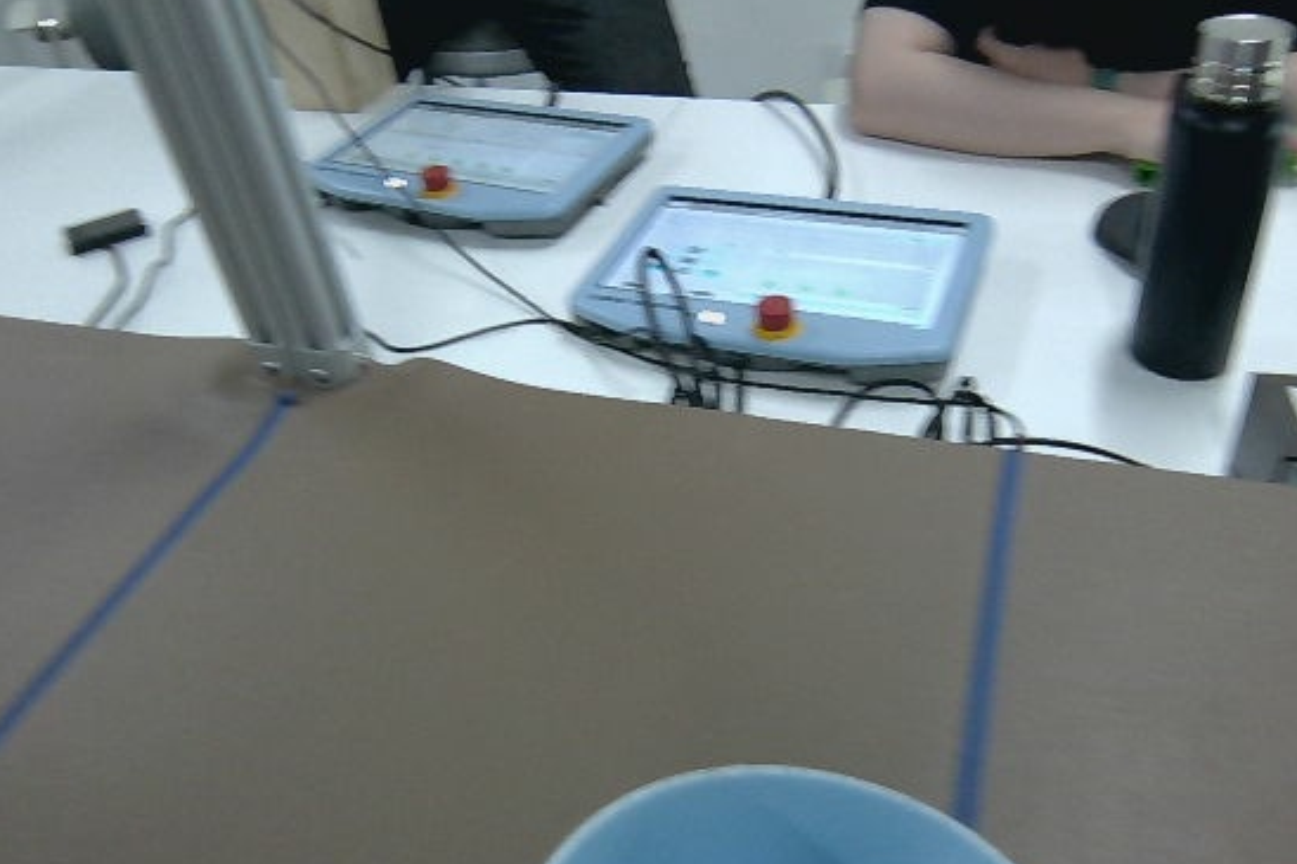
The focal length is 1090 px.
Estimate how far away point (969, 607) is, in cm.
47.9
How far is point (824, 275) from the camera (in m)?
0.841
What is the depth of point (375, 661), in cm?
48.6
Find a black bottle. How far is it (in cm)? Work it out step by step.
Location: (1229, 114)
Edges: (1170, 374), (1251, 14)
Apparent size = √((1251 − 1170)² + (374 − 14)²) = 369 px
True size ≈ 22.8 cm
Depth = focal length × true size ÷ apparent size = 1090 × 22.8 ÷ 369 = 67.3 cm
